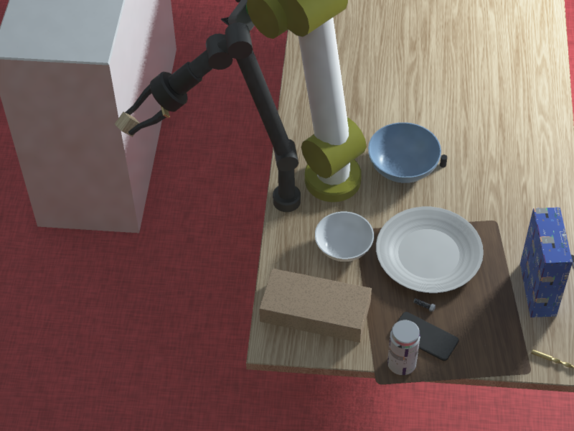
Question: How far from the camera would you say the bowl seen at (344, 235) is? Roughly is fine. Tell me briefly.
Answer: 2.9 m, roughly.

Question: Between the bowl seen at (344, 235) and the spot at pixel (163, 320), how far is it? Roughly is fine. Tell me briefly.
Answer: That's roughly 0.8 m.

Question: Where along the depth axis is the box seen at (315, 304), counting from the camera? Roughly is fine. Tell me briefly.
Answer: I'd estimate 2.7 m.

